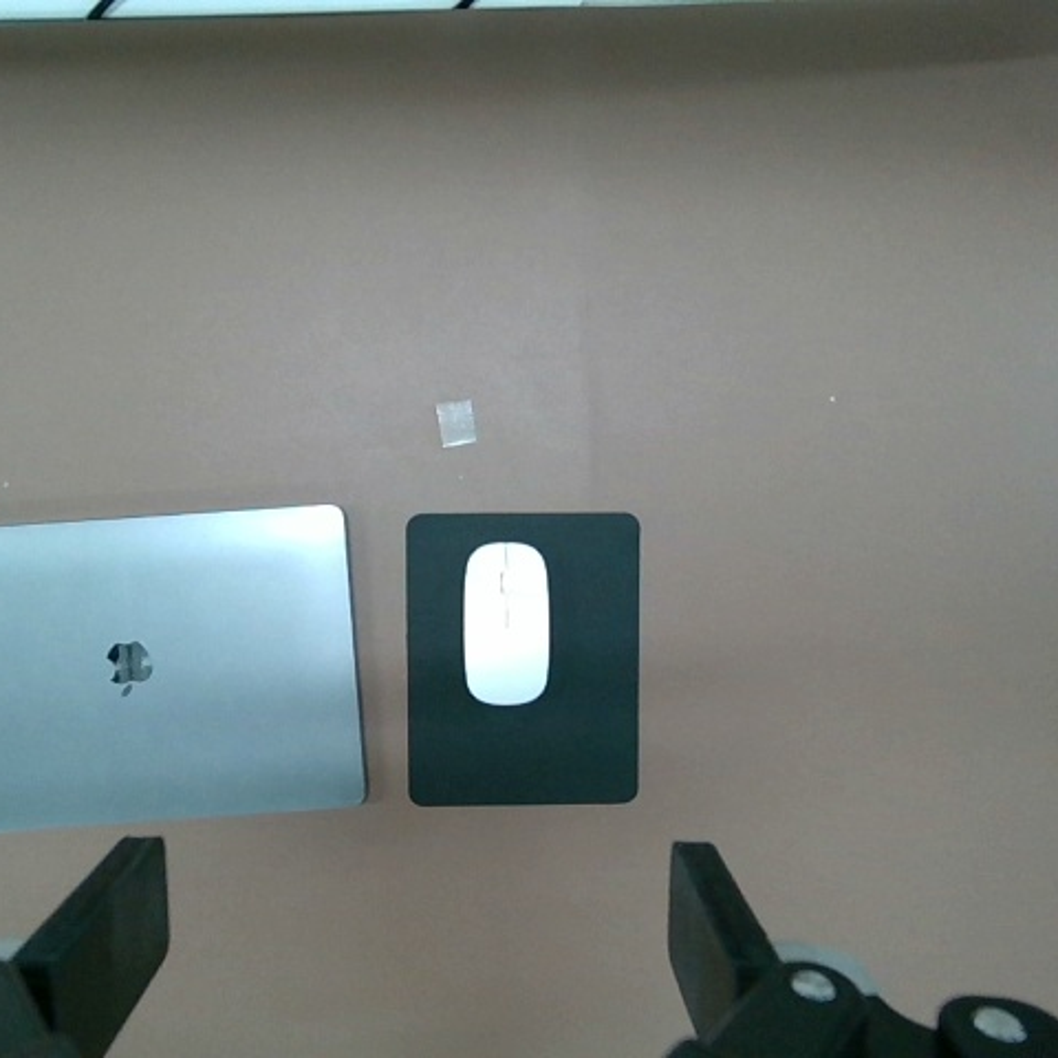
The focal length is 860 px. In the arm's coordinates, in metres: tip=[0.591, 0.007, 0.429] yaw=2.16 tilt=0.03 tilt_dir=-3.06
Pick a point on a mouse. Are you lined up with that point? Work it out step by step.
Mouse: pixel (503, 578)
Where the gripper would land: (453, 586)
Offset right in the picture ≈ 0.035 m
Offset up in the picture ≈ 0.006 m
Picture right, in the arm's axes = (cos(yaw), sin(yaw)) = (cos(2.16), sin(2.16)) = (-0.556, 0.831)
Picture up, in the arm's axes = (-sin(yaw), cos(yaw)) = (-0.831, -0.556)
Move = offset right * picture right + offset up * picture up = 0.035 * (-0.556, 0.831) + 0.006 * (-0.831, -0.556) = (-0.024, 0.026) m
New position = tip + move = (0.591, 0.007) + (-0.024, 0.026) = (0.567, 0.033) m
Distance to move = sqrt((-0.024)^2 + 0.026^2) = 0.035 m
Lined up (within 0.02 m)? 0.035 >= 0.02, so no
